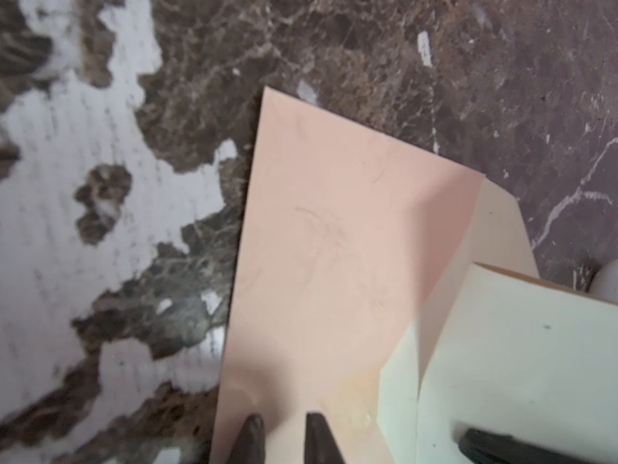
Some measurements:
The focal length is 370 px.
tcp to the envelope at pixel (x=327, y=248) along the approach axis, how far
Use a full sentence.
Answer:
Projected onto the approach axis, the distance from the fingertips to the envelope at pixel (x=327, y=248) comes to 0.030 m.
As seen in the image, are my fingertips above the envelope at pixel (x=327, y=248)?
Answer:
No.
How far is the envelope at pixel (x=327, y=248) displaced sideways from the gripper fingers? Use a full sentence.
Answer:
Seen from the wrist camera, the envelope at pixel (x=327, y=248) is offset from the fingertips by 0.014 m to the right.
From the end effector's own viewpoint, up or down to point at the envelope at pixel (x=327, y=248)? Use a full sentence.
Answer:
The gripper, to aim squarely at the envelope at pixel (x=327, y=248), must move in the image up.
